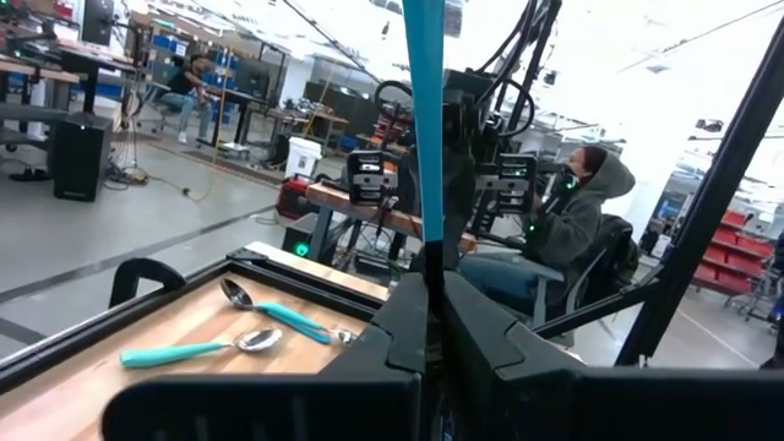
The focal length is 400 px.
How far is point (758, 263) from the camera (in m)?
4.976
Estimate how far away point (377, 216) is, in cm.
172.6
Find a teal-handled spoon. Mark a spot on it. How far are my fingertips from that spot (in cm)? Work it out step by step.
Where the fingertips would meet: pixel (431, 293), depth: about 11.0 cm
Teal-handled spoon: pixel (137, 359), depth: about 44.5 cm
Ahead = object depth - fingertip depth = 44.5 - 11.0 = 33.5 cm
Right of the fingertips: about -30.1 cm
Down from the fingertips: about 13.5 cm
Straight-line distance = sqrt(ahead^2 + right^2 + down^2) = sqrt(33.5^2 + (-30.1)^2 + 13.5^2) = 47.0 cm
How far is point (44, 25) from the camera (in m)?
3.465
